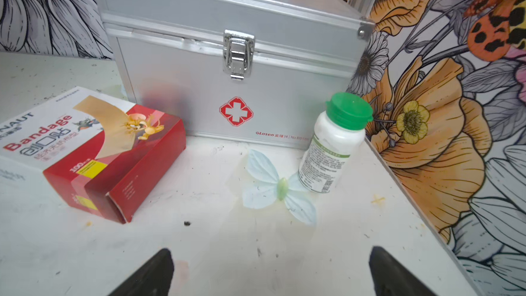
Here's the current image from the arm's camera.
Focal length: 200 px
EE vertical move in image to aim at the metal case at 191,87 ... up
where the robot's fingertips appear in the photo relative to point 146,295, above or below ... above
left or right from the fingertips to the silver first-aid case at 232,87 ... left
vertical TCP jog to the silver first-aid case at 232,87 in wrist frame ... up: 4 cm
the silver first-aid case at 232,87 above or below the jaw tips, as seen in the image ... above
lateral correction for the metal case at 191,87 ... left
